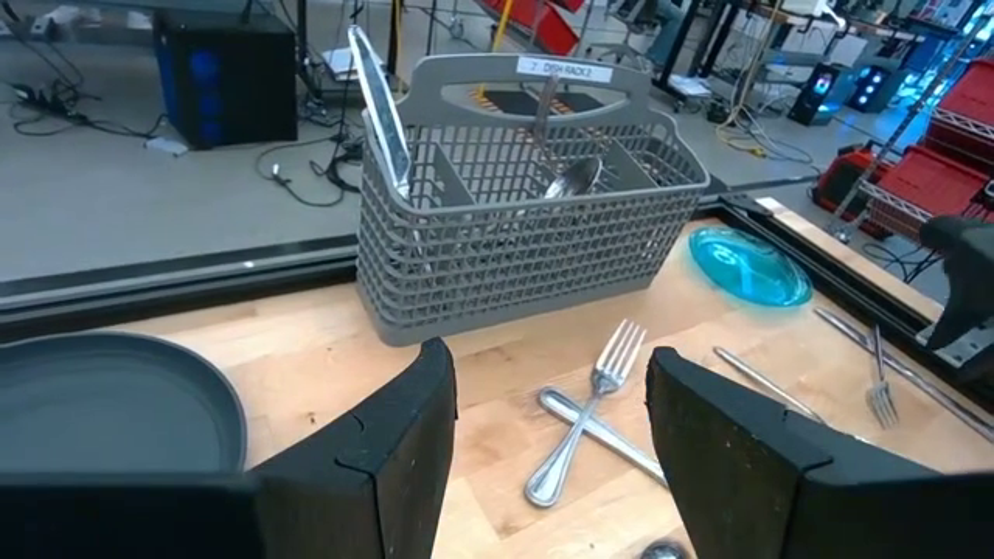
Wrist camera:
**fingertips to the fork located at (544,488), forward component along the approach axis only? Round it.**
17cm.

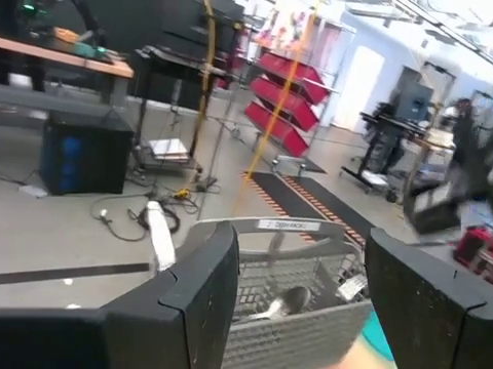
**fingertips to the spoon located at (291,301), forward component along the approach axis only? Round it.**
23cm.

